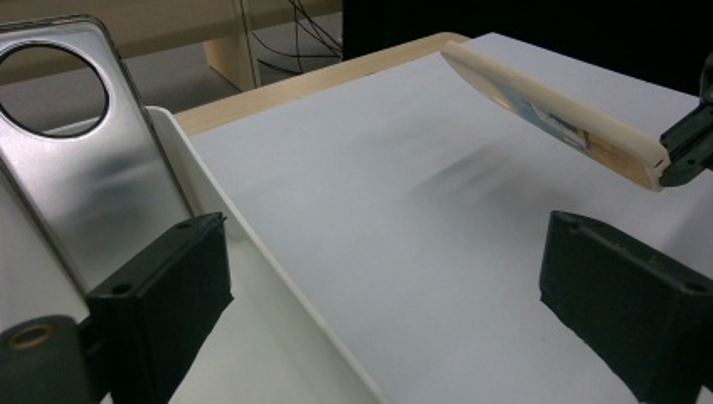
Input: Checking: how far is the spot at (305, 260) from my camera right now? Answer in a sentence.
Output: In camera coordinates, the spot at (305, 260) has a depth of 26.7 cm.
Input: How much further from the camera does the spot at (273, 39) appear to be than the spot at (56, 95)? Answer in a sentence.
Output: The spot at (273, 39) is farther from the camera than the spot at (56, 95) by 42.5 cm.
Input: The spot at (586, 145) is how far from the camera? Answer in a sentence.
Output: The photo places the spot at (586, 145) at a depth of 24.3 cm.
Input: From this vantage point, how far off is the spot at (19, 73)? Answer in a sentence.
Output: The camera sees the spot at (19, 73) at a depth of 130.6 cm.
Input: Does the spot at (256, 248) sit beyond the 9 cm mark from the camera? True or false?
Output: true
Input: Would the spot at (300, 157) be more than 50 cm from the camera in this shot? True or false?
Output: false
